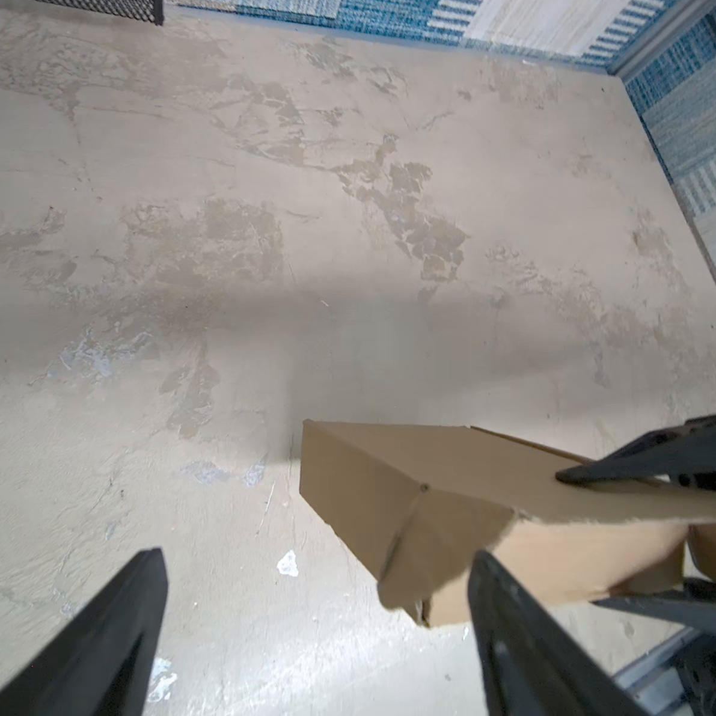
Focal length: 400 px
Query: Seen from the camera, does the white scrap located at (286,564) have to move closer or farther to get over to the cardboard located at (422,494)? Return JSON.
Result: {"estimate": "closer"}
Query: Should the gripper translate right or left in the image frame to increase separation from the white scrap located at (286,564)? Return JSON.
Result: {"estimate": "right"}
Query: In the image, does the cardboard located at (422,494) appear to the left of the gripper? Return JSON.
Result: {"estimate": false}
